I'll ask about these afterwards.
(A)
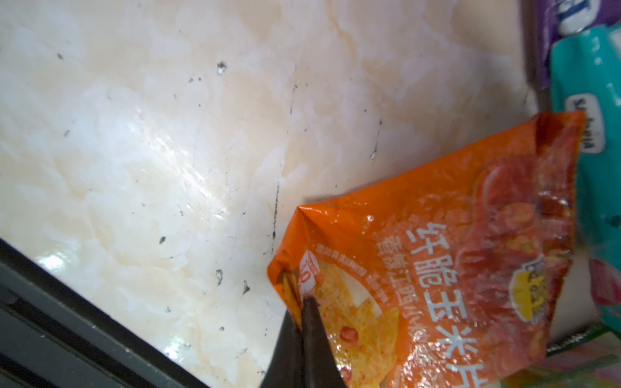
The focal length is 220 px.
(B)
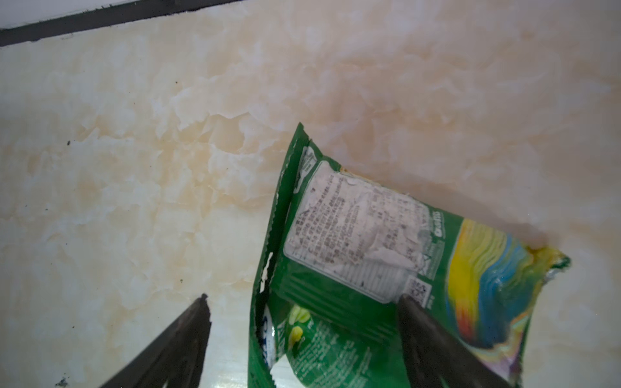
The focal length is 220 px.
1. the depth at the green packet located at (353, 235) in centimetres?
10.3 cm
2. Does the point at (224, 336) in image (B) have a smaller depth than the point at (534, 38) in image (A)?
no
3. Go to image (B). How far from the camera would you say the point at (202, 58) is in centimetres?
17.8 cm
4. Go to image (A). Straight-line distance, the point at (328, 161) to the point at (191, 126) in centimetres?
6.1 cm
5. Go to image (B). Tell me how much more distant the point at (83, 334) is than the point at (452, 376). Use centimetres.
11.8 cm
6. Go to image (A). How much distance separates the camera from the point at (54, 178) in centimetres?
9.1 cm
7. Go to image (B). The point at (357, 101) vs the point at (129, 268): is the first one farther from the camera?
no
